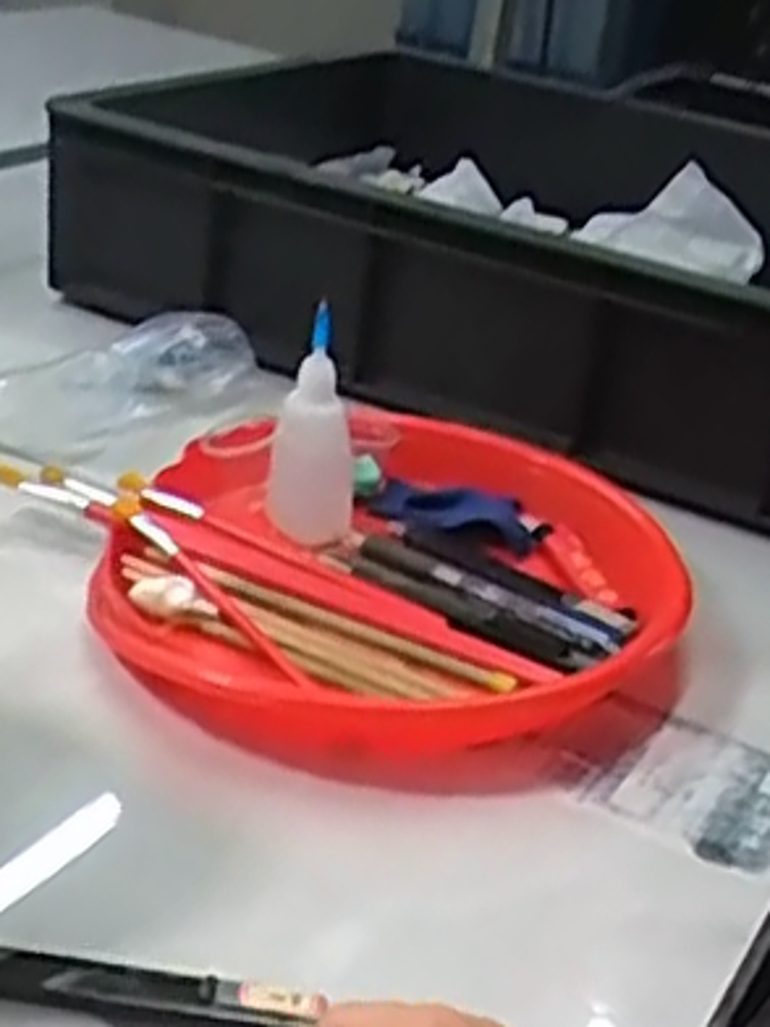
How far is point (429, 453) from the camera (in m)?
0.608
